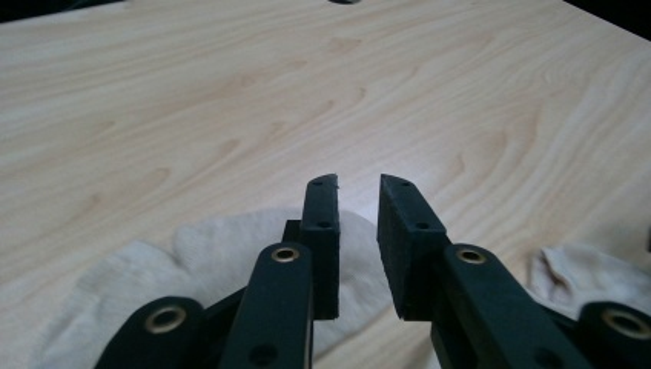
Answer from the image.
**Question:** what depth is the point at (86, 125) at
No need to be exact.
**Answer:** 24 centimeters from the camera.

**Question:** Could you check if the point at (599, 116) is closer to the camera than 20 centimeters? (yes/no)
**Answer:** no

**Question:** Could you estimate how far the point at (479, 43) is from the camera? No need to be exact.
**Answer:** The point at (479, 43) sits about 34 centimeters away.

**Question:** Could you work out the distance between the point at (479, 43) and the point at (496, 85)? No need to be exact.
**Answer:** Around 7 centimeters, point to point.

